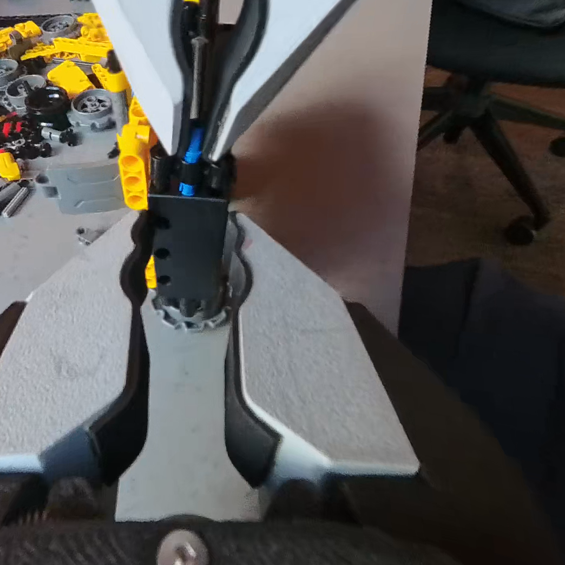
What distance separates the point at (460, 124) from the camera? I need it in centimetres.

It's about 117.3 centimetres away.

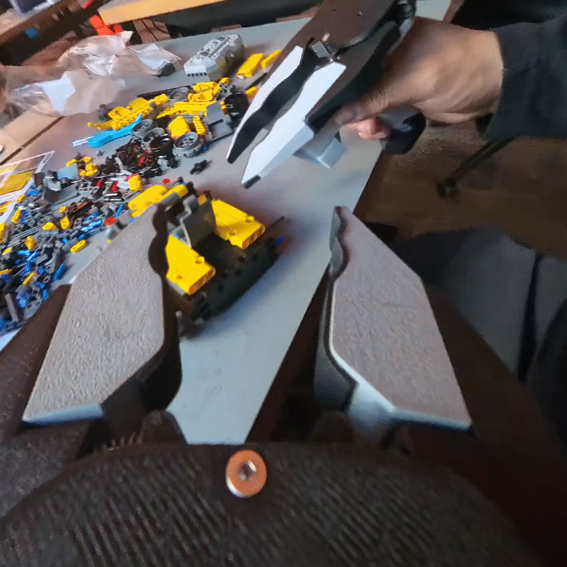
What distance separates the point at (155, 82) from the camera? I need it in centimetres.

It's about 53.1 centimetres away.

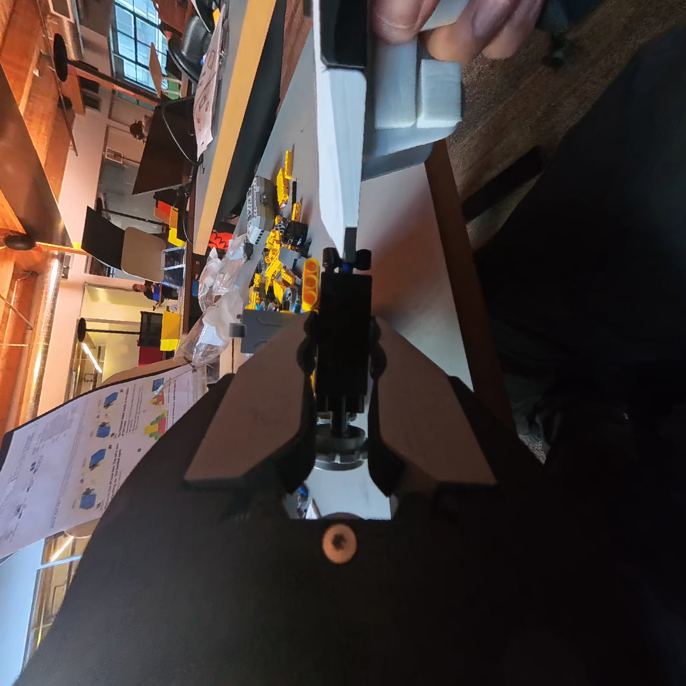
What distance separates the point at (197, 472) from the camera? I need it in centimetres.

It's about 6.5 centimetres away.

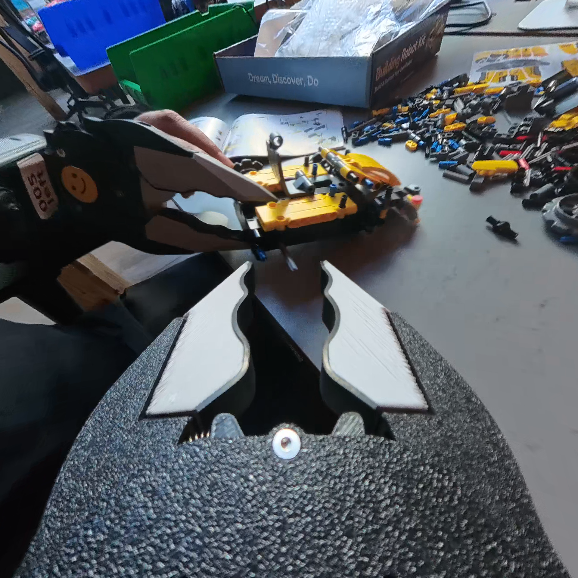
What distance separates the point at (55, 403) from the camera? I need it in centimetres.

It's about 17.7 centimetres away.

